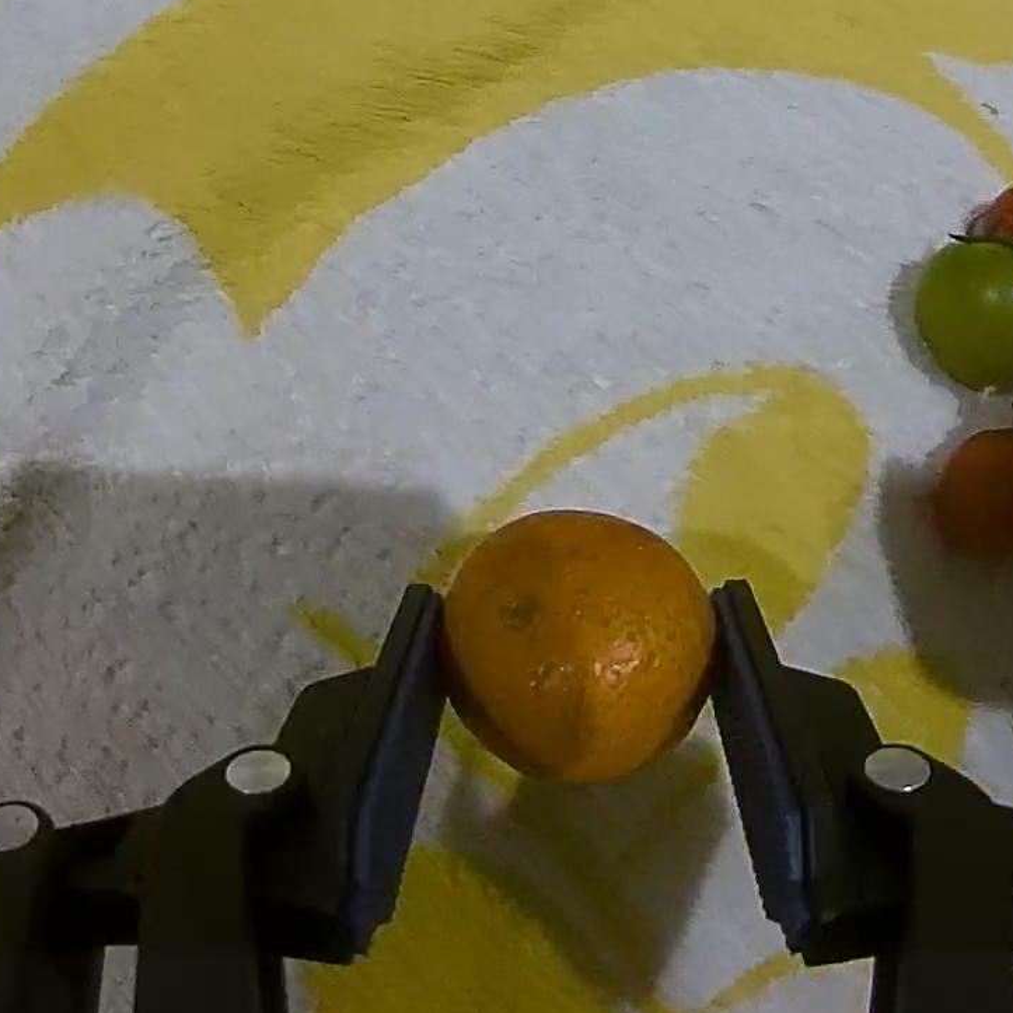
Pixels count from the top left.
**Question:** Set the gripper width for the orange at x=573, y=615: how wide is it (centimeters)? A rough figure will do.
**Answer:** 4 centimeters or so.

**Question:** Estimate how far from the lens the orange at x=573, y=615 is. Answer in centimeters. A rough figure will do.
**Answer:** Maybe 11 centimeters.

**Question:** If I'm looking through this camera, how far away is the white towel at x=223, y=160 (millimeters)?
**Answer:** Roughly 168 millimeters from the viewpoint.

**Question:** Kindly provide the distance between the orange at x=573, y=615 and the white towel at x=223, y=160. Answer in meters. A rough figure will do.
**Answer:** Best guess: 0.12 meters.

